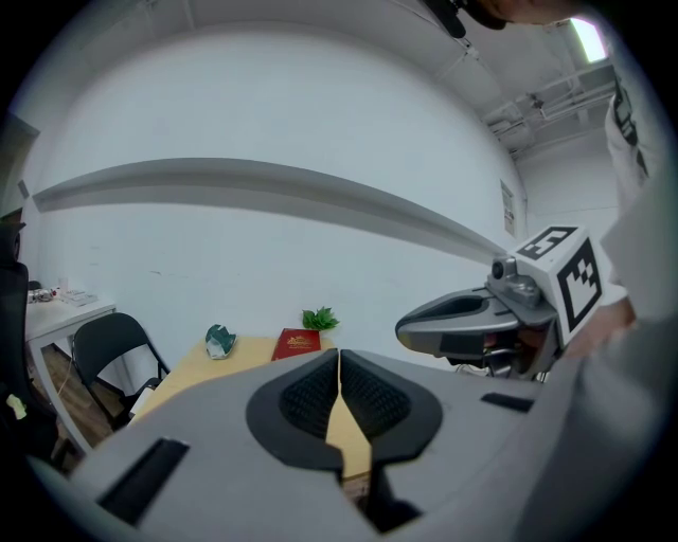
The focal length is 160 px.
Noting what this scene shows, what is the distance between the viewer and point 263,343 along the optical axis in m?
0.65

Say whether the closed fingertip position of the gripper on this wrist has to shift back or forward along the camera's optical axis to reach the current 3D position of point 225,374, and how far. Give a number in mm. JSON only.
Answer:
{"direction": "forward", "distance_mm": 293}

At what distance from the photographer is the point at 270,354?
22.83 inches

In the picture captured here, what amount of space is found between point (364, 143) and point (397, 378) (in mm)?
851

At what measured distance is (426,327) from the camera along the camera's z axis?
0.12m

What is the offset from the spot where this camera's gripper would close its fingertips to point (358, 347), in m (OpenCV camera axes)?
(0.098, 0.388, 0.754)

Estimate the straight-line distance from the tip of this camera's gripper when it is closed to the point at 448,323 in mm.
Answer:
84

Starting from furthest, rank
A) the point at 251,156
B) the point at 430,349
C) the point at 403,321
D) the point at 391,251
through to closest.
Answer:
the point at 391,251 > the point at 251,156 > the point at 403,321 > the point at 430,349

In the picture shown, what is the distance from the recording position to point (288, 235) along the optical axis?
2.363 feet

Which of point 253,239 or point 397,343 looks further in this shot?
point 397,343

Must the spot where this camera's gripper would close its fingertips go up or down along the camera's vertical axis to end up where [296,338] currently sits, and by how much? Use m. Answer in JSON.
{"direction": "down", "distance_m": 0.244}

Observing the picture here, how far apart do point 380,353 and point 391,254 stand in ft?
1.99

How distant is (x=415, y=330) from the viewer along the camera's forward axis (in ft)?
0.42

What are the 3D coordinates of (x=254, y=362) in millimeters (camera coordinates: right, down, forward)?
(-315, 339, 503)

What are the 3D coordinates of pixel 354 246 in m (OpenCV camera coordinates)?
(0.074, -0.131, 0.821)

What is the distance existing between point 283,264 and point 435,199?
2.856 ft

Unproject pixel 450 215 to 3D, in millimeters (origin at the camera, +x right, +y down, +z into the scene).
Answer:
(652, -330, 806)

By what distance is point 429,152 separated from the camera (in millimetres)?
734

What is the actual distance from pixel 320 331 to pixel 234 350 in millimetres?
409

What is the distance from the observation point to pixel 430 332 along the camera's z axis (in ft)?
0.39

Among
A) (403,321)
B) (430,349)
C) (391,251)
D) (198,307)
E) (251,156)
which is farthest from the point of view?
(391,251)

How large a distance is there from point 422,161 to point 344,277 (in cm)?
77.2

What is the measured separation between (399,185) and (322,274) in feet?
1.88

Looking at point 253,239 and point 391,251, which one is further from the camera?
point 391,251

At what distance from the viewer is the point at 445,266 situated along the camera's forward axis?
1044 mm

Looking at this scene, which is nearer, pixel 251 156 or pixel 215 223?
pixel 251 156

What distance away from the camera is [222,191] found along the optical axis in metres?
0.61
